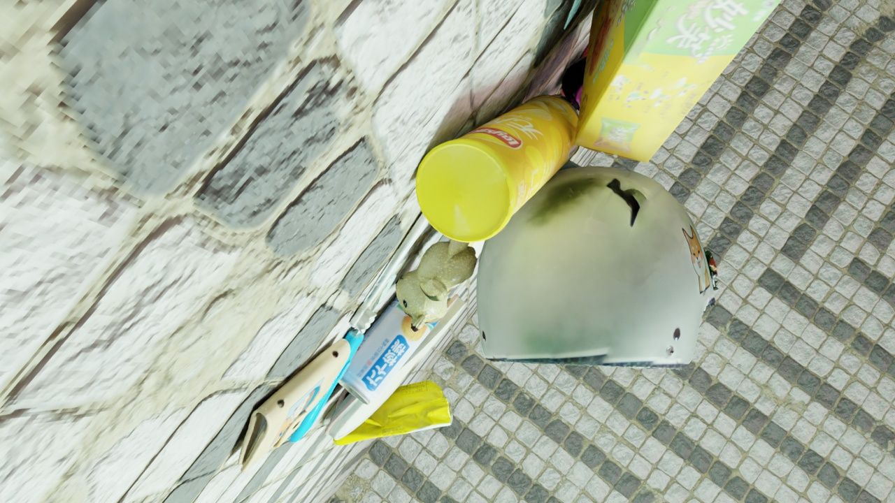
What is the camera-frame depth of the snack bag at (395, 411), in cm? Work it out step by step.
Edges: (334, 441), (452, 418)
Real size across the line of sight ≈ 17.3 cm
Size in the image = √((452 - 334)² + (441 - 418)²) = 120 px
Focal length ≈ 640 px
Depth = focal length × real size / size in the image = 640 × 17.3 / 120 = 92.3 cm
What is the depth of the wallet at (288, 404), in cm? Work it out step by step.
Edges: (240, 452), (350, 353)
Real size across the line of sight ≈ 12.6 cm
Size in the image = √((350 - 240)² + (452 - 353)²) = 148 px
Depth = focal length × real size / size in the image = 640 × 12.6 / 148 = 54.5 cm
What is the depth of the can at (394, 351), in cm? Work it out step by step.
Edges: (409, 317), (351, 394)
Real size across the line of sight ≈ 10.3 cm
Size in the image = √((409 - 351)² + (394 - 317)²) = 96 px
Depth = focal length × real size / size in the image = 640 × 10.3 / 96 = 68.7 cm
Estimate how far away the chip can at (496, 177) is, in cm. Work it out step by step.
Edges: (417, 200), (578, 120)
Real size across the line of sight ≈ 14.4 cm
Size in the image = √((578 - 417)² + (200 - 120)²) = 180 px
Depth = focal length × real size / size in the image = 640 × 14.4 / 180 = 51.2 cm
